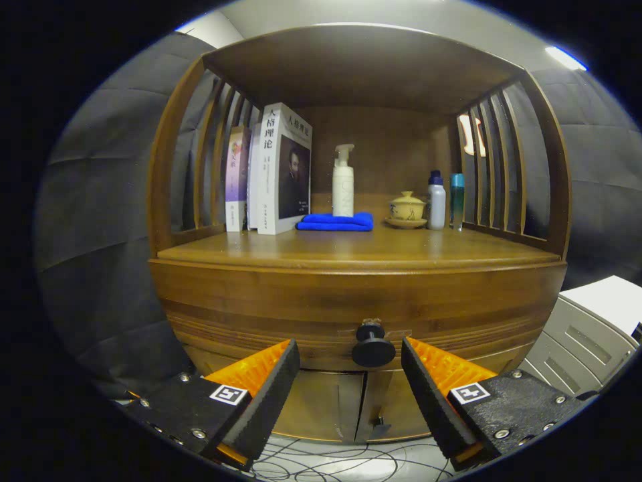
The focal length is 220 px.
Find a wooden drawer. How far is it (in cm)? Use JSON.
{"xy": [356, 314], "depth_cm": 19.8}
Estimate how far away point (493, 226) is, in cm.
37.4
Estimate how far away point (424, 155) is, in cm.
49.2
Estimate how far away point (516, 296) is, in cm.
19.7
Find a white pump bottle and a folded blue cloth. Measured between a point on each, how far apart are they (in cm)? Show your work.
White pump bottle: pixel (343, 181), depth ≈ 40.6 cm
Folded blue cloth: pixel (336, 222), depth ≈ 38.1 cm
Gap across the image ≈ 9.9 cm
Depth gap = 40.6 - 38.1 = 2.5 cm
Distance = √(gap across the image² + depth gap²) = √(9.9² + 2.5²) = 10.2 cm
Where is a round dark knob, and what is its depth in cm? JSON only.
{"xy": [373, 347], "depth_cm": 15.9}
